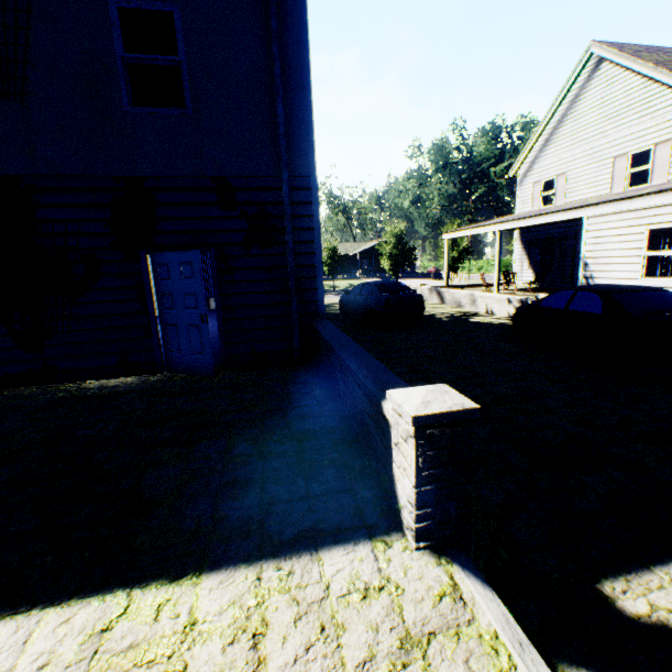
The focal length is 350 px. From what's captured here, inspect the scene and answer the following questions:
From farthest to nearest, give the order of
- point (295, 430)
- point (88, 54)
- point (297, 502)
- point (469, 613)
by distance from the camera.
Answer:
point (88, 54) → point (295, 430) → point (297, 502) → point (469, 613)

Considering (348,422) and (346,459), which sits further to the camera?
(348,422)

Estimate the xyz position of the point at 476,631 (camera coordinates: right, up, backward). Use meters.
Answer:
(0.72, -1.51, -1.79)

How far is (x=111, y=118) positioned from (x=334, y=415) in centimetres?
600

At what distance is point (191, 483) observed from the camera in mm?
3190

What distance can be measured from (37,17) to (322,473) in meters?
7.81

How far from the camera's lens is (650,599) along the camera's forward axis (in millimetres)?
2351

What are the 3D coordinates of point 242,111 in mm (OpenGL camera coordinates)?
(-1628, 3903, -6149)

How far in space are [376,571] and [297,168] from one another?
6.33 meters

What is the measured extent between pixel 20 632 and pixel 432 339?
10.1 meters

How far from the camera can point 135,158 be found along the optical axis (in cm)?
597

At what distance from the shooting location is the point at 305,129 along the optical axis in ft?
21.0

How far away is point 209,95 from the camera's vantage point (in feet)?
19.7

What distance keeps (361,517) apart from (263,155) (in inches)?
240

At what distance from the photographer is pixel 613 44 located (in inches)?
626

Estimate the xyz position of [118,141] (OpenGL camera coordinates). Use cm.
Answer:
(-361, 322, -588)

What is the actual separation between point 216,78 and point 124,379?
17.9 feet

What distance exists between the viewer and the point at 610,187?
16.0 metres

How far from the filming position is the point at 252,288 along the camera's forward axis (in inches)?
265

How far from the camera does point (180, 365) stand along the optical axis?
6541mm

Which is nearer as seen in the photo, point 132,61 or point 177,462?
point 177,462

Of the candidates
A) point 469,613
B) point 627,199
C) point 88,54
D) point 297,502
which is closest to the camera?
point 469,613

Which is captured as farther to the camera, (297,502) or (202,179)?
(202,179)
